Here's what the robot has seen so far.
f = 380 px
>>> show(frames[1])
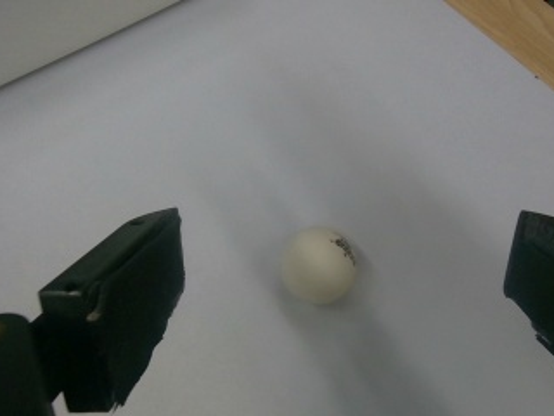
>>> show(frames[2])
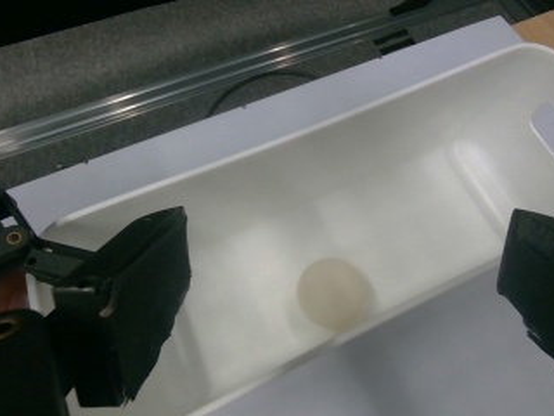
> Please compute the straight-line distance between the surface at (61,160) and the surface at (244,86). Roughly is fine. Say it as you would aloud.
Fifty-eight centimetres
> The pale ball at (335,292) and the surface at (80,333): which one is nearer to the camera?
The surface at (80,333)
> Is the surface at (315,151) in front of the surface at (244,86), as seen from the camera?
Yep
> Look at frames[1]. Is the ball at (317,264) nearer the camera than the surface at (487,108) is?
Yep
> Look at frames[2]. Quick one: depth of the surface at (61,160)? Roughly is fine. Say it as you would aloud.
One hundred thirteen centimetres
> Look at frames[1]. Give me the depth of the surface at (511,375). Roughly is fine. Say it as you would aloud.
Nineteen centimetres
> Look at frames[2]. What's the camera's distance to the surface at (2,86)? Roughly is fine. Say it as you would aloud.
One hundred twenty-three centimetres
